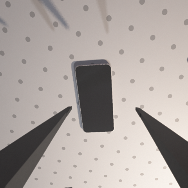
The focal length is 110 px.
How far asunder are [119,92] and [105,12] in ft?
0.50

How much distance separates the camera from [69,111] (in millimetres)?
142

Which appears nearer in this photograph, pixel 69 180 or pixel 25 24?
pixel 25 24

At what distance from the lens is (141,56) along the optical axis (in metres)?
0.21

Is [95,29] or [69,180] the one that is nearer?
[95,29]

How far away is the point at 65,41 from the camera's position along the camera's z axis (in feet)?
0.73

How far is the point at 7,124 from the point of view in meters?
0.29

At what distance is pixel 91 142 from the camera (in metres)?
0.28

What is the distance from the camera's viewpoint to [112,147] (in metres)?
0.28

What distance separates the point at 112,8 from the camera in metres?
0.20

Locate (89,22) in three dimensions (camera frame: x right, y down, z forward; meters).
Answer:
(-0.008, -0.131, 0.207)

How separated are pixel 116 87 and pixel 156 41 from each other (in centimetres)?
11.4

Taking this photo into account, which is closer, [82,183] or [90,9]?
[90,9]

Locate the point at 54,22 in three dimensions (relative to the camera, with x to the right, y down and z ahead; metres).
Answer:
(-0.070, -0.131, 0.215)

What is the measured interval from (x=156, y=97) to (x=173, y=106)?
0.05 meters

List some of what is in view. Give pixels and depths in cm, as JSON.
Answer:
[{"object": "phone", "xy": [95, 97], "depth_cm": 23.7}]

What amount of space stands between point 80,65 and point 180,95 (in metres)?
0.22

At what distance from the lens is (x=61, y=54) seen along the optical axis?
230mm
